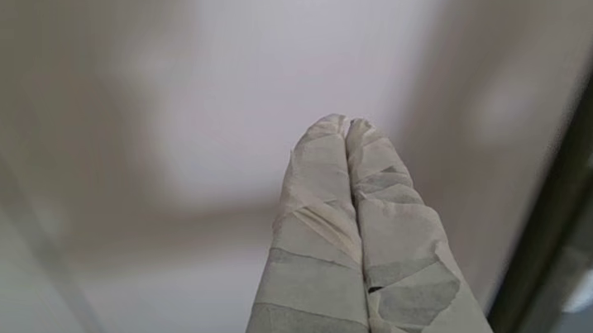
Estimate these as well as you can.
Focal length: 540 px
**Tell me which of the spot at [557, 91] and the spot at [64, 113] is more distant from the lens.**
spot at [557, 91]

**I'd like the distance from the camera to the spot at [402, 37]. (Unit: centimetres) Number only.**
43.5

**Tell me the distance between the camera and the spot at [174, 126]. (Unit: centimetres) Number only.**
44.9

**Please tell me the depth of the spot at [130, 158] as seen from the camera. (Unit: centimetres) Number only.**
46.3

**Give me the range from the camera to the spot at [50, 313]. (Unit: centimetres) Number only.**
60.5

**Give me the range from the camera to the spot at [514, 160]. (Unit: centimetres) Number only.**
58.5

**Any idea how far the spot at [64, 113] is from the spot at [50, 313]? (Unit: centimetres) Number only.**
29.5

